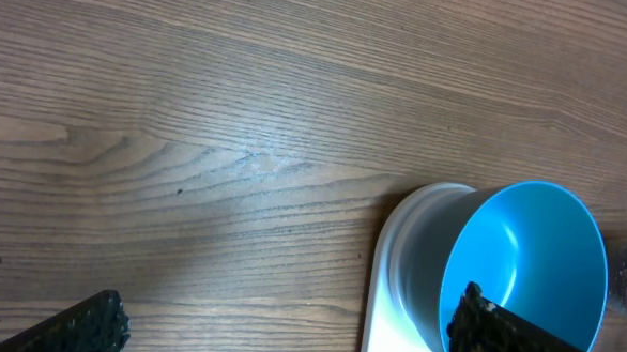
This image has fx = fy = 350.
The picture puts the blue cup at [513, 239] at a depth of 31.9 centimetres.
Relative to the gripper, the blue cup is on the right.
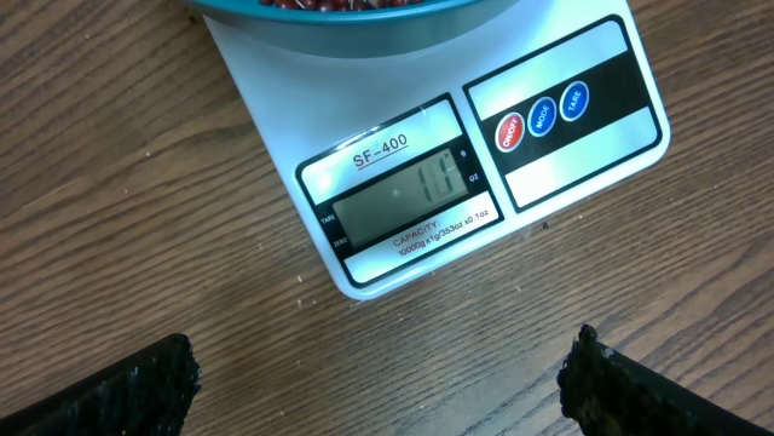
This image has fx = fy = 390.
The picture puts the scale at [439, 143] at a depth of 15.6 centimetres.
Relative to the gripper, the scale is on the right.
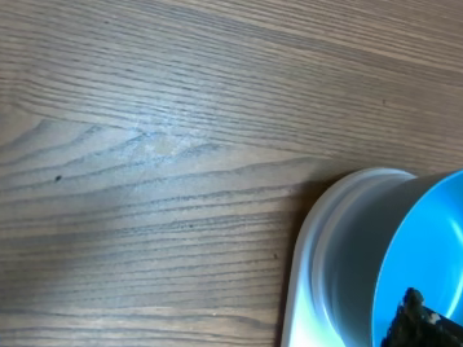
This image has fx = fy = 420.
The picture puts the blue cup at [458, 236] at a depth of 31.9 centimetres.
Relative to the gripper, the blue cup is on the right.
